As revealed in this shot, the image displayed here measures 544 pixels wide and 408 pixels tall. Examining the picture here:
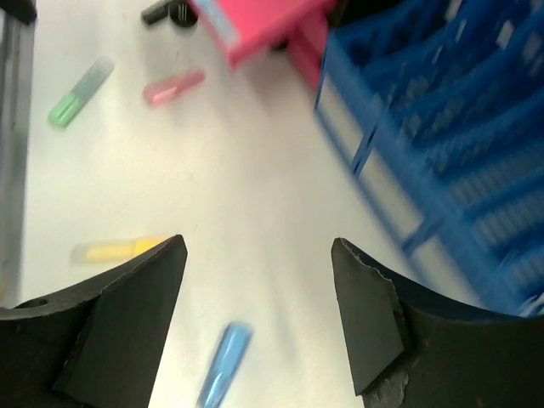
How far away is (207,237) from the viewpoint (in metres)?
0.380

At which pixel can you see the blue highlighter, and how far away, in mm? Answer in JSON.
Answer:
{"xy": [224, 364], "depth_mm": 324}

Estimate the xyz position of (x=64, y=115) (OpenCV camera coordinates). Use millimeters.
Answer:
(-275, -124, 434)

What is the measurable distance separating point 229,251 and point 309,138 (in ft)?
0.564

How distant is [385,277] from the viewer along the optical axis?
0.099 metres

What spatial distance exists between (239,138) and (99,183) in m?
0.182

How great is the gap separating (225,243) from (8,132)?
346 millimetres

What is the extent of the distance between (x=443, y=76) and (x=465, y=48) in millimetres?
35

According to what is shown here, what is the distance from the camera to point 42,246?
0.382 metres

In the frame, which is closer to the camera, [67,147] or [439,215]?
[439,215]

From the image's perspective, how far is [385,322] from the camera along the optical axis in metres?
0.083

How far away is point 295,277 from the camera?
36.2 centimetres

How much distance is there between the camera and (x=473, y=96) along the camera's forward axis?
1.246 feet

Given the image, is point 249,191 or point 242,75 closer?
point 249,191

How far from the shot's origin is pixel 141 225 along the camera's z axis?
1.271ft

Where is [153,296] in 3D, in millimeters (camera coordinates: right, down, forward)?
(-40, 30, 112)

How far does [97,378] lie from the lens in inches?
3.03

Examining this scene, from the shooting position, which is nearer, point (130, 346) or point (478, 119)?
point (130, 346)
